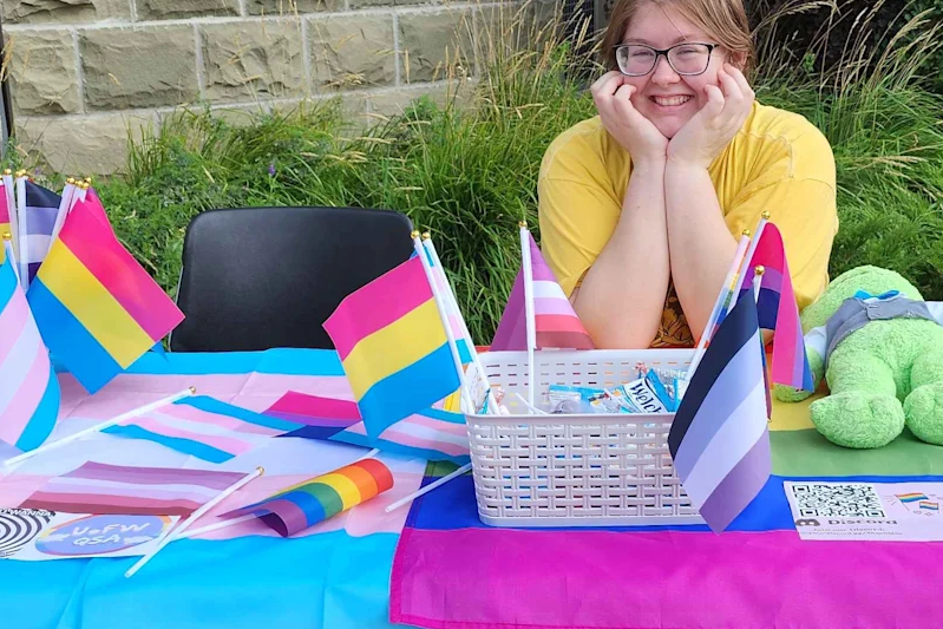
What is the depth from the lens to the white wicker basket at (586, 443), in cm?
175.2
